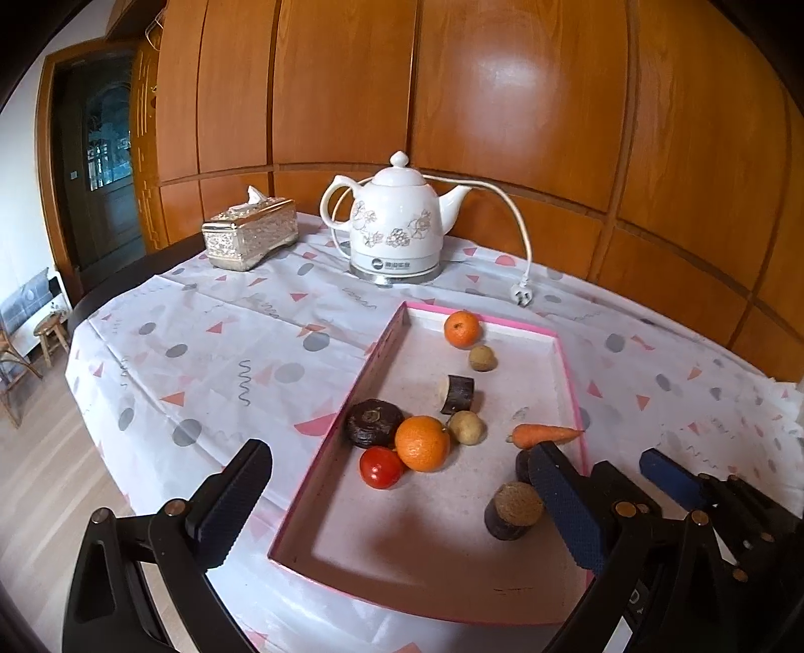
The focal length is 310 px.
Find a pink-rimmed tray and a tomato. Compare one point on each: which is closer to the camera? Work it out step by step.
Pink-rimmed tray: pixel (377, 352), depth ≈ 28.9 cm
Tomato: pixel (381, 467), depth ≈ 19.3 cm
Depths: 19.3 < 28.9
Closer to the camera: tomato
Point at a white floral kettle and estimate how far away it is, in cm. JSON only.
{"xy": [395, 226], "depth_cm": 40.7}
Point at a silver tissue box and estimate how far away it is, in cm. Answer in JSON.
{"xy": [250, 234], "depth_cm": 47.5}
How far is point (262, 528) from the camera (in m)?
0.171
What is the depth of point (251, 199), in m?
0.503
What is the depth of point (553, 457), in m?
0.091
